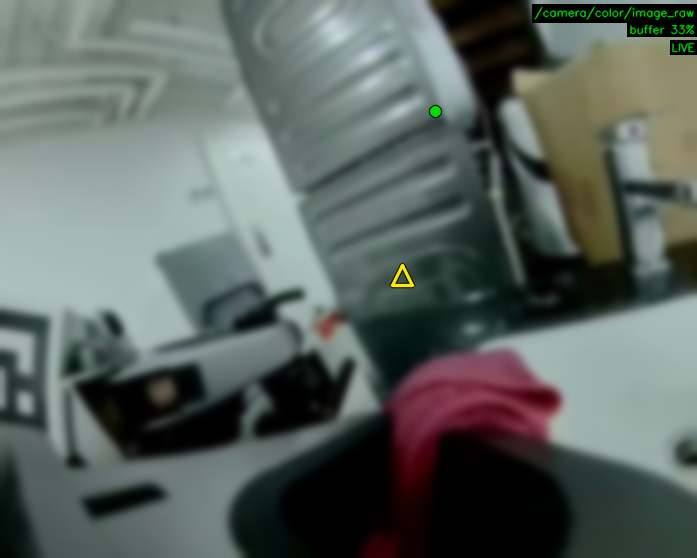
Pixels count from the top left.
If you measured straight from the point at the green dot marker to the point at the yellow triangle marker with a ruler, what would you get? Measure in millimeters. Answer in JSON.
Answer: {"result_mm": 404}
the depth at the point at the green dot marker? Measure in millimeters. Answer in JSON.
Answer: {"result_mm": 496}
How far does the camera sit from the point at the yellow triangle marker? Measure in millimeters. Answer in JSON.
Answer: {"result_mm": 688}
